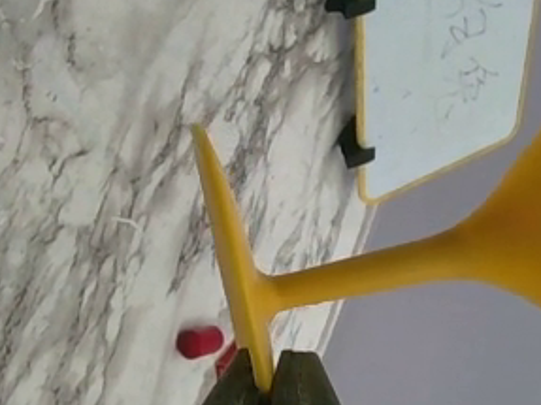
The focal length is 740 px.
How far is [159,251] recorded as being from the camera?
0.461 meters

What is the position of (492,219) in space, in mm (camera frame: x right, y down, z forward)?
(47, 4, 156)

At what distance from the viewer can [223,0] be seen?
0.472m

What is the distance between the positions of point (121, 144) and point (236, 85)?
0.124 metres

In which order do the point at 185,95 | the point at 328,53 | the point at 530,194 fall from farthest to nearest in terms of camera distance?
the point at 328,53
the point at 185,95
the point at 530,194

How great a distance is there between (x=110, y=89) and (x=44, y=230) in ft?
0.264

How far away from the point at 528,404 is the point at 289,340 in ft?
0.844

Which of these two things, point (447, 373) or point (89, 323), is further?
point (447, 373)

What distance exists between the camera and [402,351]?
2.608ft

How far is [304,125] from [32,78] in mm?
314

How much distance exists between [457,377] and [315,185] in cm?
26.7

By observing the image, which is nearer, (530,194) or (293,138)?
(530,194)

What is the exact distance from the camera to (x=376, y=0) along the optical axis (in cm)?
60.3

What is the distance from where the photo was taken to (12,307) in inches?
13.98

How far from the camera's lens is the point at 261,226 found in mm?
590

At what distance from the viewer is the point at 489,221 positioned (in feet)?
0.512

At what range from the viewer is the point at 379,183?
733 millimetres

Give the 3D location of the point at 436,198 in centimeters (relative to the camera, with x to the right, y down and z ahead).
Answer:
(19.6, -0.4, 87.2)

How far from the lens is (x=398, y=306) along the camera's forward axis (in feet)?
2.697

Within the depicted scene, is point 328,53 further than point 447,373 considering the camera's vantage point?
No

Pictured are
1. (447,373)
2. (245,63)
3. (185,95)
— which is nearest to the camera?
(185,95)

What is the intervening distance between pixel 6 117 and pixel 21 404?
0.145m

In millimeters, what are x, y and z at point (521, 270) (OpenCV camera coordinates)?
(52, 14, 152)
